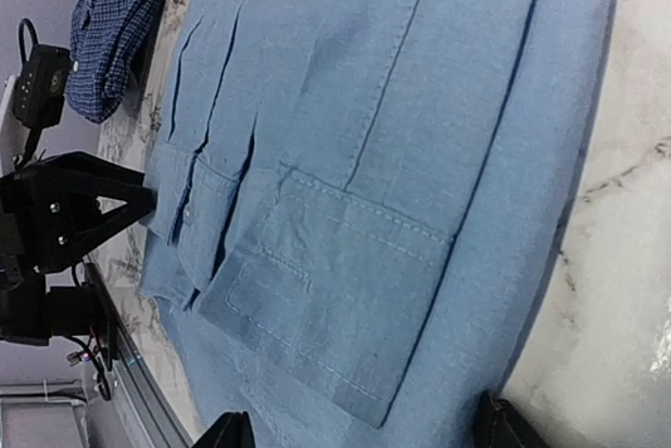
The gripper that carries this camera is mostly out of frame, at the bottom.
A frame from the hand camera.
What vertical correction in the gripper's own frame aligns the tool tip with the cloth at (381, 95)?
Up by 6.6cm

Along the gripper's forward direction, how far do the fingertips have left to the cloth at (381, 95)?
6.0cm

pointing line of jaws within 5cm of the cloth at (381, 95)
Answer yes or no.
No

